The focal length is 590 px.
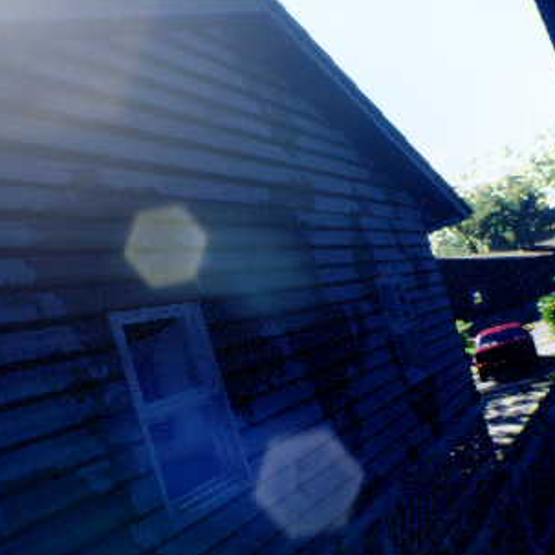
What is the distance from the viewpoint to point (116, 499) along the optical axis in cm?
356

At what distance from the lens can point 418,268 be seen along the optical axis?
10.1m

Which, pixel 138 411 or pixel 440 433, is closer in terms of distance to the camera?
pixel 138 411

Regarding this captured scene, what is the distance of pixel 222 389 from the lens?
4.80 metres

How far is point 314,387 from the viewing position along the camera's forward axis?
19.9 ft

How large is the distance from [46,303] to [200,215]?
2.04m

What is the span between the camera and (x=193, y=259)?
5096mm

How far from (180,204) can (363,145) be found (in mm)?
4919

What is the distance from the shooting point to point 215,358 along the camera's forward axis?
4.86 meters

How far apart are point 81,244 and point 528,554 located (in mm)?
4932

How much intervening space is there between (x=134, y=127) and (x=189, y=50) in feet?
5.22

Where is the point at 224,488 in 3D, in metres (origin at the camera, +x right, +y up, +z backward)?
(-0.43, -1.68, -4.49)

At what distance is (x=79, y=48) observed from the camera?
15.7 ft

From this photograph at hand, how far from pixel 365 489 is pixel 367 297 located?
2.66 metres

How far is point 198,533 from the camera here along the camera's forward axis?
13.3ft

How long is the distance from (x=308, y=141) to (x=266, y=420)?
13.6 feet

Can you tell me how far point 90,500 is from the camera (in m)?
3.40

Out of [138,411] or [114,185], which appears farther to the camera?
[114,185]

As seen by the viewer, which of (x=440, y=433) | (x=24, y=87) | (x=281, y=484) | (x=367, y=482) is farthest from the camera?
(x=440, y=433)

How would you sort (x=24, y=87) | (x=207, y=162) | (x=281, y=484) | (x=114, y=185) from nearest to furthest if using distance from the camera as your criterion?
(x=24, y=87), (x=114, y=185), (x=281, y=484), (x=207, y=162)

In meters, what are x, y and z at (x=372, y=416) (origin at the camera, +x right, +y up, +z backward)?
(1.12, -1.68, -6.97)

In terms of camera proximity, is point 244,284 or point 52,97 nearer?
point 52,97

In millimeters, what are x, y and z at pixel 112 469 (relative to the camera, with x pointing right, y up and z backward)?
(-1079, -1255, -3618)
